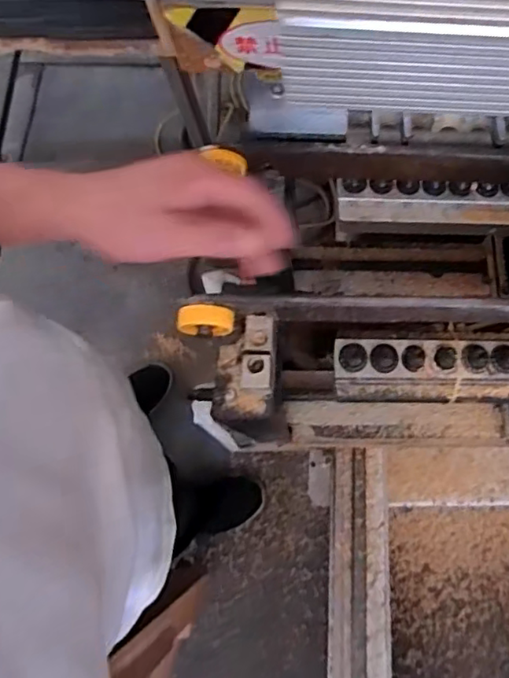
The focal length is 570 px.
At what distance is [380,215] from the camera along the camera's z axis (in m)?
0.667

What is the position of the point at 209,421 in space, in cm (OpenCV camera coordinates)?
(-6.2, 12.2, 109.6)

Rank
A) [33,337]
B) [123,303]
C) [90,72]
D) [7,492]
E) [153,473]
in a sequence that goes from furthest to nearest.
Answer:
[90,72], [123,303], [153,473], [33,337], [7,492]

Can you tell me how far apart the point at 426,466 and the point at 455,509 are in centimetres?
15.1

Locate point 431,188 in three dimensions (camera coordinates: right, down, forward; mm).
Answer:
(218, -189, 642)

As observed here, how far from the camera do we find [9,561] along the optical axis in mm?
302

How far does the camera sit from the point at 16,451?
346 mm

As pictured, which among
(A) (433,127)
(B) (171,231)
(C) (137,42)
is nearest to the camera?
(B) (171,231)

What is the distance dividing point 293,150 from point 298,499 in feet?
3.621

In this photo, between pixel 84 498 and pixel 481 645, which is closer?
pixel 84 498

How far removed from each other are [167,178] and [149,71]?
1756mm

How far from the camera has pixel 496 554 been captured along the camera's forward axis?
1.412m

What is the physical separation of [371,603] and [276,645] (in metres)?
0.385

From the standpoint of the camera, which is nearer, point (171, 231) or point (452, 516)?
point (171, 231)

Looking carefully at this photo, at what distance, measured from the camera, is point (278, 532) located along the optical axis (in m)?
1.488

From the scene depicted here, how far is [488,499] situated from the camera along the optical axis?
1365mm

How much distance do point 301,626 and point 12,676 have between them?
126.5 cm

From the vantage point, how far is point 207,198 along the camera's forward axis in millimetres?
365

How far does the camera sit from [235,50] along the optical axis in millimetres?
429

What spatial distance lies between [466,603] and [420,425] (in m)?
0.690

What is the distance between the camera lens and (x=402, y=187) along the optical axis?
64.5 cm

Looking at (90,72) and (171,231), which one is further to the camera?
(90,72)

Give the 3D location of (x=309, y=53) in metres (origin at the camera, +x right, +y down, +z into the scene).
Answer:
(0.045, -0.238, 0.426)
